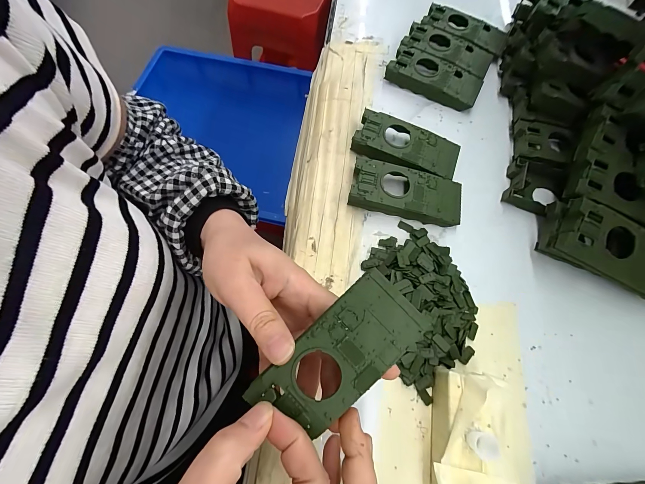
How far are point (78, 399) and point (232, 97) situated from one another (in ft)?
2.406

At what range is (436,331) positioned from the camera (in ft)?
0.740

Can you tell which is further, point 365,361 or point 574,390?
point 574,390

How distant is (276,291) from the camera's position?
18.3 cm

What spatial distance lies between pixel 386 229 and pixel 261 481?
21.9 cm

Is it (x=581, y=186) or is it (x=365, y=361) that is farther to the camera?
(x=581, y=186)

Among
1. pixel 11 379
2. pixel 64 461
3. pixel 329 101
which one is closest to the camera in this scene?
pixel 11 379

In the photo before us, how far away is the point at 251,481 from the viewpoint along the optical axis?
20.1 centimetres

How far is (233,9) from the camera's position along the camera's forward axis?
820mm

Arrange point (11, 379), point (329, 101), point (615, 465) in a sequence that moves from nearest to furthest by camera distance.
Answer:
point (11, 379) → point (615, 465) → point (329, 101)

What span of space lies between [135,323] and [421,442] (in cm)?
22.0

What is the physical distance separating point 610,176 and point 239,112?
760mm

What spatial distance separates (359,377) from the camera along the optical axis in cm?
15.8

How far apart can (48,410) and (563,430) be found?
334 millimetres

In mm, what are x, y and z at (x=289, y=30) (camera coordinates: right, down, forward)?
(-89, -577, 785)

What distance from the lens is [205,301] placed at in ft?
1.016

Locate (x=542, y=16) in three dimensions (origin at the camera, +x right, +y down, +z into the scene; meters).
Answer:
(0.229, -0.235, 0.300)

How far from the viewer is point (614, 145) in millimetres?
253

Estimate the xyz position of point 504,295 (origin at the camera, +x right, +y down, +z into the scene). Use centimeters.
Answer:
(15.7, 4.6, 24.9)

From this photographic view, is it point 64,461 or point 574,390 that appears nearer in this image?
point 64,461

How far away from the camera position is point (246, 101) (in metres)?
0.737

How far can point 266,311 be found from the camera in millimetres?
171

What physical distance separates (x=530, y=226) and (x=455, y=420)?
0.194m
